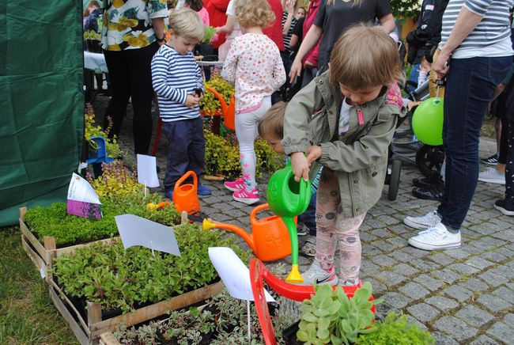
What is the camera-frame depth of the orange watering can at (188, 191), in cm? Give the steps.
Edges: (187, 171), (191, 213)
Real size across the line of sight ≈ 28.6 cm
Size in pixels = √((191 - 187)² + (213 - 171)²) = 42 px
Focal length ≈ 470 px
Distance = focal length × real size / size in pixels = 470 × 28.6 / 42 = 320.0 cm
